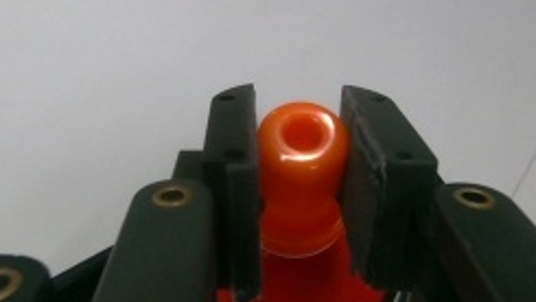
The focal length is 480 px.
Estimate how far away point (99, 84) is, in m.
0.17
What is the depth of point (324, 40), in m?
0.19
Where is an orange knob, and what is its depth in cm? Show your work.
Location: (300, 132)
Edges: (303, 103), (303, 254)
Size in the image = 254 − 103 = 151 px
Physical size ≈ 3.3 cm
Distance = focal length × physical size ÷ size in the image = 480 × 3.3 ÷ 151 = 10.5 cm
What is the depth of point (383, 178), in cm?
8.0
